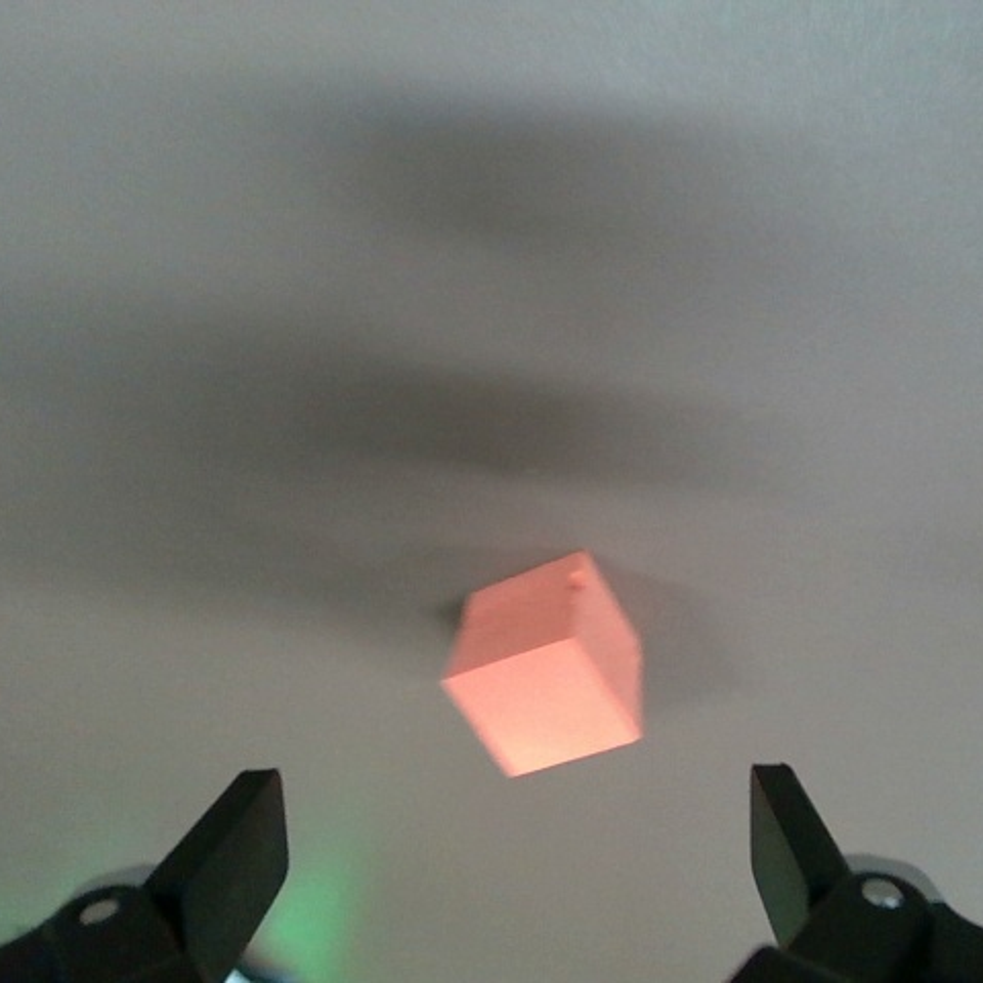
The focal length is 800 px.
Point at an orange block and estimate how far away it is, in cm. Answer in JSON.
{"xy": [541, 676], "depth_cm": 31.5}
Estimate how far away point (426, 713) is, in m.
0.42
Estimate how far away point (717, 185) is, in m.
0.28
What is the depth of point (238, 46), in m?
0.27
